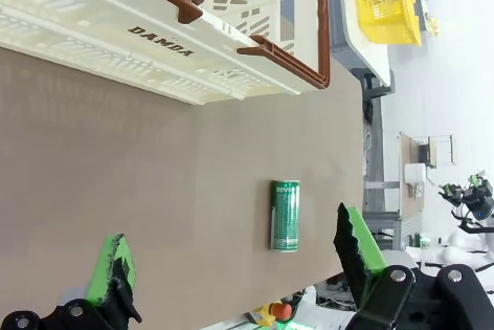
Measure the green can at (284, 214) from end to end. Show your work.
Real span ≈ 13.2 cm
Opposite edges: (284, 251), (285, 180)
Span in the image = √((285 − 284)² + (251 − 180)²) = 71 px
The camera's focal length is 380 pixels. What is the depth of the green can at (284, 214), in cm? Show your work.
Distance from the camera = focal length × real span ÷ span in the image = 380 × 13.2 ÷ 71 = 70.6 cm
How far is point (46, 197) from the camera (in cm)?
36.0
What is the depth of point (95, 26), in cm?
29.6
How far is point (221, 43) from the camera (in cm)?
32.3
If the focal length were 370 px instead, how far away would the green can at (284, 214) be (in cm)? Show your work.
Distance from the camera = focal length × real span ÷ span in the image = 370 × 13.2 ÷ 71 = 68.8 cm
